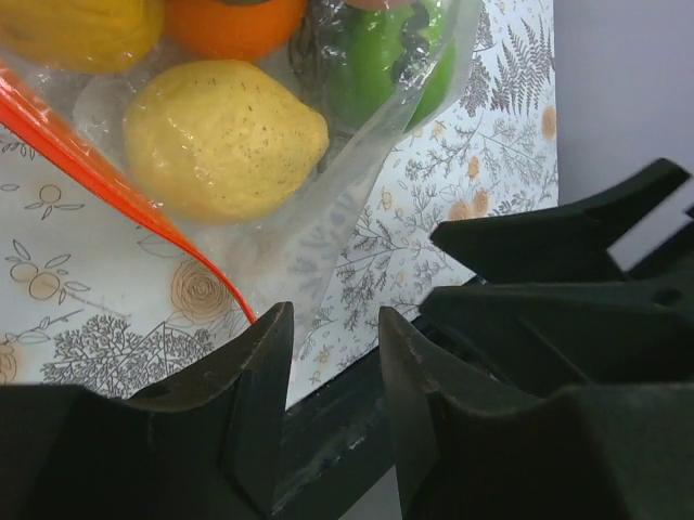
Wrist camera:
After a pan to centre the yellow lemon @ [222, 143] that goes twice as far as needed, on which side of centre does the yellow lemon end up, left or right?

right

Looking at the front of a transparency of this image, is the green ball on the right or left of the yellow lemon?

right

